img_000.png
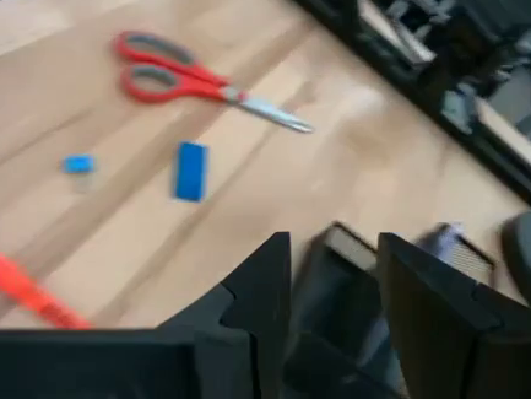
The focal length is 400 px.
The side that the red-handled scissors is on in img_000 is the left.
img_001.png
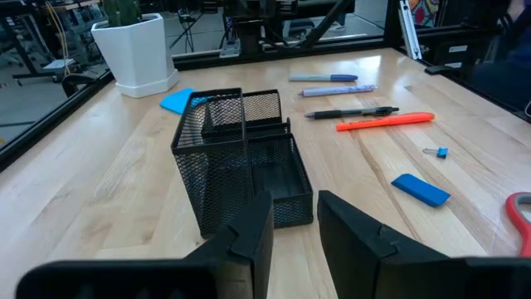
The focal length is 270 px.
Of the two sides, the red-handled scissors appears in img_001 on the right.
